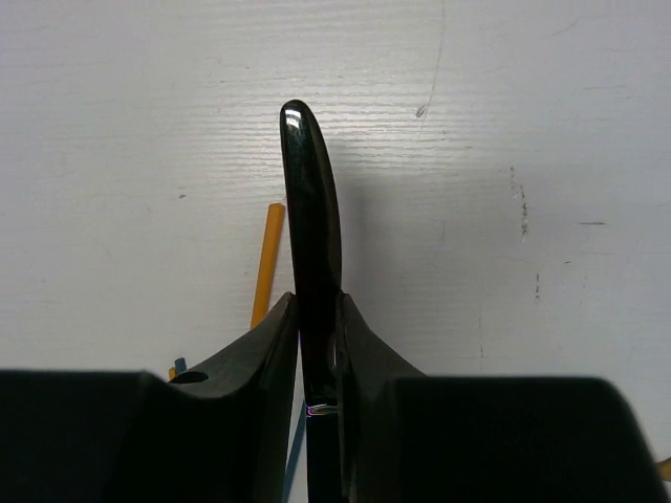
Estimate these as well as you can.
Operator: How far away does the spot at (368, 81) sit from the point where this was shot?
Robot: 7.4 inches
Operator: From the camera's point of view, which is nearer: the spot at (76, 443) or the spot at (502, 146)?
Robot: the spot at (76, 443)
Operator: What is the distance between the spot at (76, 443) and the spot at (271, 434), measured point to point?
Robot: 2.0 inches
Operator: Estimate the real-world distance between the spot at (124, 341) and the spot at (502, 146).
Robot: 8.7 inches
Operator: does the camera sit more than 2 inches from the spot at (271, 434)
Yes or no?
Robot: yes
